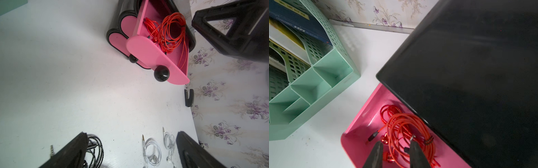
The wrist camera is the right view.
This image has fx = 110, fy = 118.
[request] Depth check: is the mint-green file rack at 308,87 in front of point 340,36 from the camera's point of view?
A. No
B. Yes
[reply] B. Yes
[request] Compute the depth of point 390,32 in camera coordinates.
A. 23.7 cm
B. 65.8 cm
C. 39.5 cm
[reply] C. 39.5 cm
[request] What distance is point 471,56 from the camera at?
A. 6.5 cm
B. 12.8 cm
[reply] B. 12.8 cm
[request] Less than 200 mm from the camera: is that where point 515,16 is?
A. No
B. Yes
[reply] B. Yes
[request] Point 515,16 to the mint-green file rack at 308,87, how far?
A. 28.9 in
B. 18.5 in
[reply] B. 18.5 in
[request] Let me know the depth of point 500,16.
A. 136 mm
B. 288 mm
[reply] A. 136 mm
